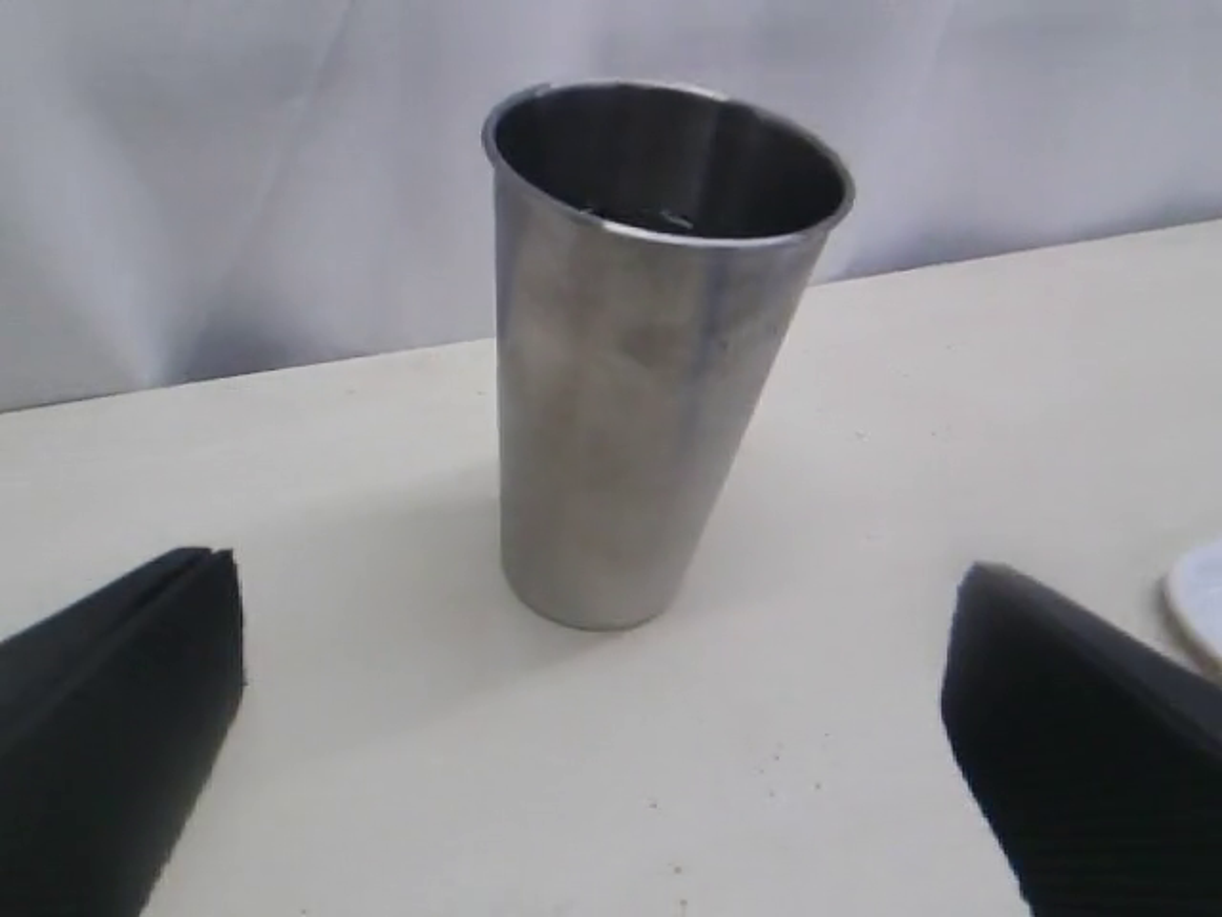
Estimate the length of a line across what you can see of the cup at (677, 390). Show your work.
Real size ≈ 14.2 cm
Edges: (664, 86), (685, 569)
Size in pixels = sqrt((685 - 664)^2 + (569 - 86)^2) = 483 px
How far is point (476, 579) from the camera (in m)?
0.313
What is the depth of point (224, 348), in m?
0.375
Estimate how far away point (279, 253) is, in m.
0.356
